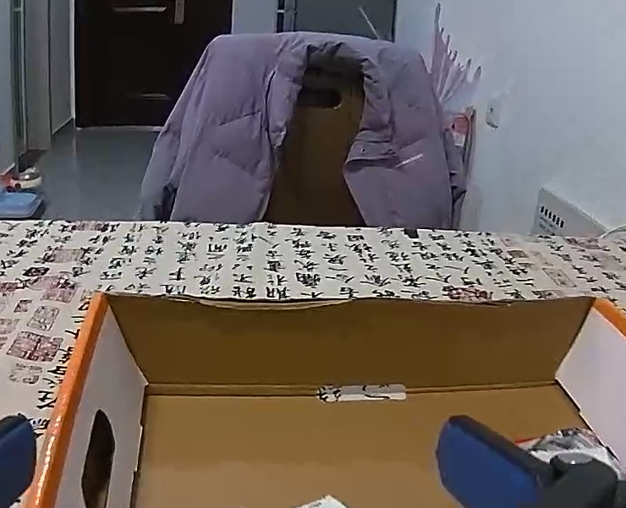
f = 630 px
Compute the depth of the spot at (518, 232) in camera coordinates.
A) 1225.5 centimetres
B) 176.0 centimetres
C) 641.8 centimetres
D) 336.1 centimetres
B
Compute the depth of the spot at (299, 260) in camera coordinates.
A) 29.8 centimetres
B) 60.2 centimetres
B
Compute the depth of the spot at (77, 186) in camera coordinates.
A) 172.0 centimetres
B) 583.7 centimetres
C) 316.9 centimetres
C
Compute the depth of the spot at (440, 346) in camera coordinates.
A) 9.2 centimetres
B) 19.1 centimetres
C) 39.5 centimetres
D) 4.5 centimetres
C
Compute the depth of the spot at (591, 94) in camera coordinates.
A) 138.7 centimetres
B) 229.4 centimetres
A
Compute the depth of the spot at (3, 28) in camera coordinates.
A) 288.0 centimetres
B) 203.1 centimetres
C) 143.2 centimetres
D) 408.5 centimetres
A
